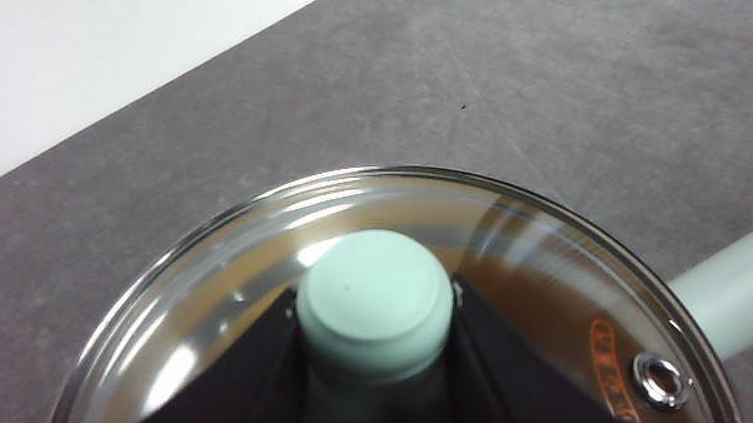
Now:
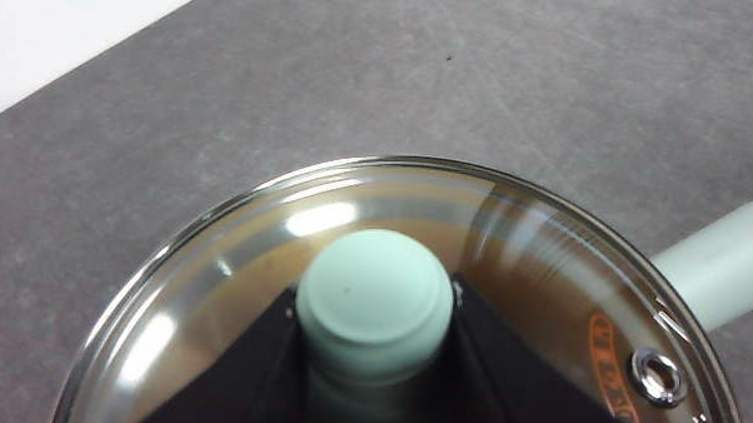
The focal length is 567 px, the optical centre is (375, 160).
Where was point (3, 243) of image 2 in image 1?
[23, 286]
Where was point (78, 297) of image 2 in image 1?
hidden
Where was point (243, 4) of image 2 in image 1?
[264, 59]
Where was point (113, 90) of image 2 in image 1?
[137, 140]
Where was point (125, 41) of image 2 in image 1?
[150, 95]
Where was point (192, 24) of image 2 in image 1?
[214, 78]
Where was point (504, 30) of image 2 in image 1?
[517, 80]
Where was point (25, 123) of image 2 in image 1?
[50, 171]
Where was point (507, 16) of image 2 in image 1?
[519, 68]
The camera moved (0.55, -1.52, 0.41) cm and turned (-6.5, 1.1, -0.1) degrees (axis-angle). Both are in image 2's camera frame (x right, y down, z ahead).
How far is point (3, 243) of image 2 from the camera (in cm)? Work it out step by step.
Same point in image 1: (23, 286)
Lens distortion: small
With the camera's turn undone = (23, 286) rotated by (6.5, -1.1, 0.1) degrees = (14, 220)
Parallax in y = 220 - 243 = -23 px
Pixels from centre = 220 - 160 = 60 px
Depth = (focal length · move down - pixels from centre · move ahead) / parallax = (567 · (-1.52) - 60 · 0.41) / (-23) = (-861.84 - 24.6) / (-23) = -886.44 / (-23) = 38.5 cm
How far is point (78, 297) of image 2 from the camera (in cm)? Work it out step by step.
Same point in image 1: hidden, so can't triangulate
Depth ≈ 34.5 cm
